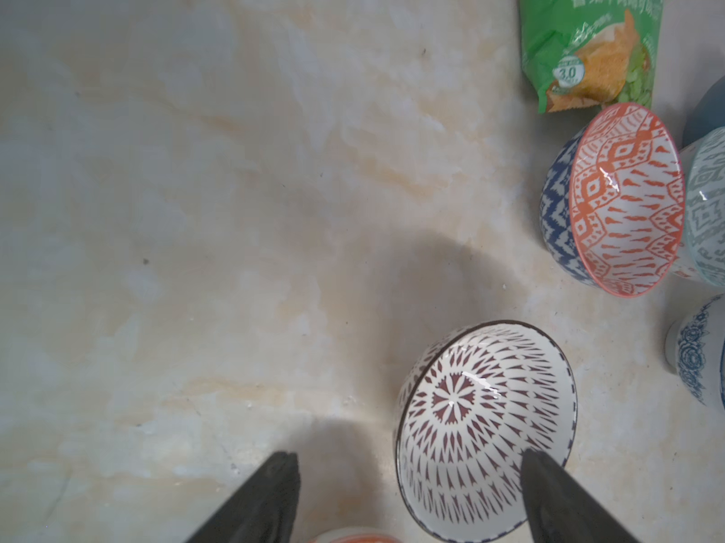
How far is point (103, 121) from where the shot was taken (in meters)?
0.15

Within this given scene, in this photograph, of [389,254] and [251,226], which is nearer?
[251,226]

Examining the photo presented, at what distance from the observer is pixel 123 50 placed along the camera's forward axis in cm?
15.6

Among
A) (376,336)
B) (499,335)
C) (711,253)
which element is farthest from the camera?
(711,253)

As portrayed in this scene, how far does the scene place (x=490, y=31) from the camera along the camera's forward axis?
8.24 inches

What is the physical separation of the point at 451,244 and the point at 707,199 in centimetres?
25.9

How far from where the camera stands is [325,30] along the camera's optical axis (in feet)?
0.59

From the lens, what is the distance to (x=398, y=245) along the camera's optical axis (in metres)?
0.19

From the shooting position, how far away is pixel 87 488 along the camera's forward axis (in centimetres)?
15.4

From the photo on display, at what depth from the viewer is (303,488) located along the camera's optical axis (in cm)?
18.1

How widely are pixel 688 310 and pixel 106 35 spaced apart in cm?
49.9

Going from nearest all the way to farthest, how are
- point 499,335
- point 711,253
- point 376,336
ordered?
point 499,335 < point 376,336 < point 711,253

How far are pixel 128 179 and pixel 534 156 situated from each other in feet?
0.83

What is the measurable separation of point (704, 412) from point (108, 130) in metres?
0.57

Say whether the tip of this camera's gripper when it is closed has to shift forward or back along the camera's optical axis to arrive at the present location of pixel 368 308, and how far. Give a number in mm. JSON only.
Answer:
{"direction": "forward", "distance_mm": 97}

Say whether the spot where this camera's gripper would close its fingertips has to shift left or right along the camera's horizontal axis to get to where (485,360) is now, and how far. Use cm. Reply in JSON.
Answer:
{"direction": "right", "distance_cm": 7.0}

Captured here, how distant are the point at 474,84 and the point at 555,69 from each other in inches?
2.05

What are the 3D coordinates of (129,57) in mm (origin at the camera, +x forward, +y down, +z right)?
(156, -91, -105)

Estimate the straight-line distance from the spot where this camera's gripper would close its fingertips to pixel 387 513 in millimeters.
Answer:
141

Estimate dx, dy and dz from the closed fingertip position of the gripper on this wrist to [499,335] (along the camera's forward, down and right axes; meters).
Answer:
(0.074, -0.019, 0.068)

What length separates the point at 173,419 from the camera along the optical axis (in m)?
0.16

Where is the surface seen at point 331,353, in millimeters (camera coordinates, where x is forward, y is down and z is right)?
(184, 47, -17)

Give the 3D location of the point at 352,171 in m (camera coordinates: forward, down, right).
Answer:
(0.185, -0.055, -0.004)

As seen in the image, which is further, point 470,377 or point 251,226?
point 470,377

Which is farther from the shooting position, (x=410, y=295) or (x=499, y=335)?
(x=410, y=295)

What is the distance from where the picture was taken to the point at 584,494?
0.191 ft

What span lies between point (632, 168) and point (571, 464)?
233 millimetres
